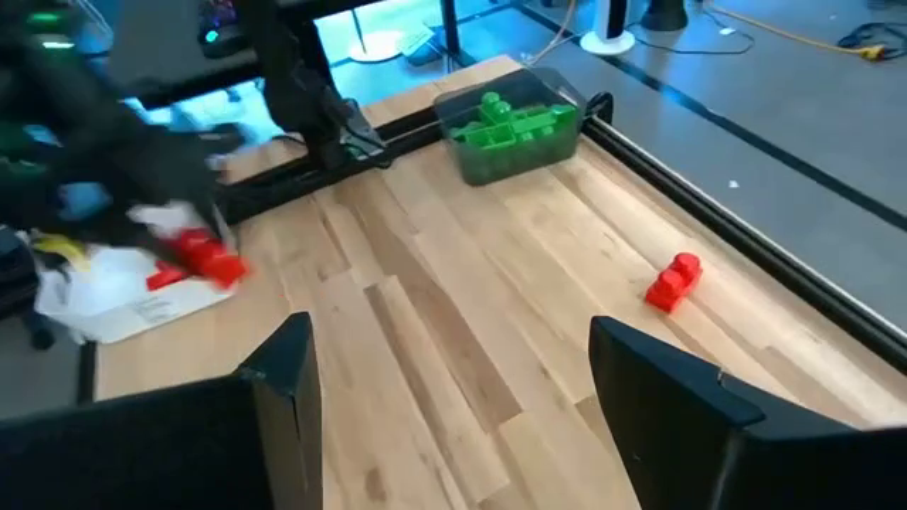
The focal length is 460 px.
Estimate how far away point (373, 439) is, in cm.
44.3
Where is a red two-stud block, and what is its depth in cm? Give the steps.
Position in the image: (678, 278)
Edge pixels: (654, 305), (697, 258)
Apparent span = sqrt((697 - 654)^2 + (305 - 258)^2) = 64 px
Actual span: about 6.7 cm
Depth = focal length * actual span / apparent span = 460 * 6.7 / 64 = 48.2 cm
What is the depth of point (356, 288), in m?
0.569
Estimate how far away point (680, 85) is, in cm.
227.5
